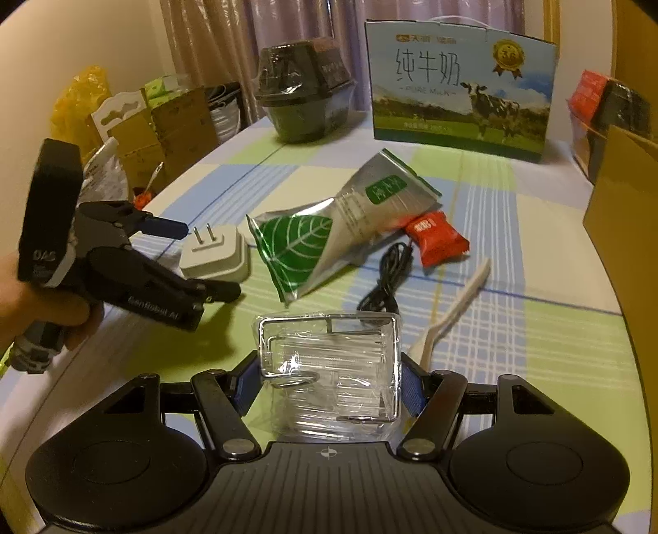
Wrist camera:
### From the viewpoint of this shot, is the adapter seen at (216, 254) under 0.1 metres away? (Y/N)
N

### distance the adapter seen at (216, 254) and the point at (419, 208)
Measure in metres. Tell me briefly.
distance from the adapter seen at (216, 254) to the point at (419, 208) is roughly 0.194 metres

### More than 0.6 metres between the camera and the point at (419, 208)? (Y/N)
N

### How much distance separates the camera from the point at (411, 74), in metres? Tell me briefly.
The range from the camera to the point at (411, 74) is 0.353 metres.

